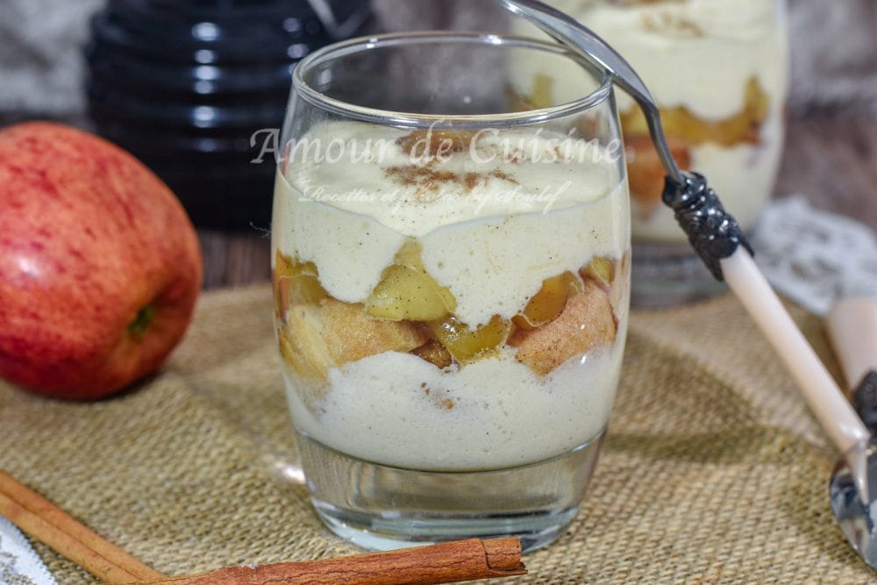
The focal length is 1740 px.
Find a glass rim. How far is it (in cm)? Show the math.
Position in the image: (445, 117)
Opposite edges: (292, 75), (610, 86)
Span in pixels = sqrt((610 - 292)**2 + (86 - 75)**2) = 318 px
True span ~ 6.5 cm
Distance from the camera = focal length * true span / span in pixels = 1740 * 6.5 / 318 = 35.6 cm
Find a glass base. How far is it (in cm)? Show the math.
Position in the image: (445, 499)
Opposite edges: (314, 499), (580, 499)
Span in pixels = 580 - 314 = 266 px
True span ~ 5.7 cm
Distance from the camera = focal length * true span / span in pixels = 1740 * 5.7 / 266 = 37.3 cm
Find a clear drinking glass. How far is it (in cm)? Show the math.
Position in the image: (447, 285)
Opposite edges: (440, 32), (454, 538)
Span in pixels = sqrt((454 - 440)**2 + (538 - 32)**2) = 506 px
True span ~ 10.4 cm
Distance from the camera = focal length * true span / span in pixels = 1740 * 10.4 / 506 = 35.8 cm
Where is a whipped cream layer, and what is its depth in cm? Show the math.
Position in the image: (452, 214)
Opposite edges: (275, 211), (628, 214)
Span in pixels = sqrt((628 - 275)**2 + (214 - 211)**2) = 353 px
True span ~ 7.1 cm
Distance from the camera = focal length * true span / span in pixels = 1740 * 7.1 / 353 = 35.0 cm
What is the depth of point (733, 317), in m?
0.51
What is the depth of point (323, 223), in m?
0.35
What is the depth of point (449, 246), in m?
0.34
